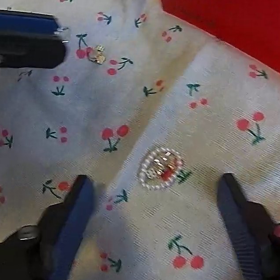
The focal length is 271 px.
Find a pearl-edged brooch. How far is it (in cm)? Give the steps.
Pixel: (162, 167)
Edges: (150, 188), (169, 149)
Size in pixels = √((169 − 150)² + (188 − 149)²) = 43 px
Physical size ≈ 2.1 cm
Depth = focal length × physical size ÷ size in pixels = 271 × 2.1 ÷ 43 = 13.2 cm
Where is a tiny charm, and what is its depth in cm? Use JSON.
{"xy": [96, 55], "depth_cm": 16.3}
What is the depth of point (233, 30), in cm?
13.7
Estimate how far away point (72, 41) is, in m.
0.170
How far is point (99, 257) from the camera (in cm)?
11.1
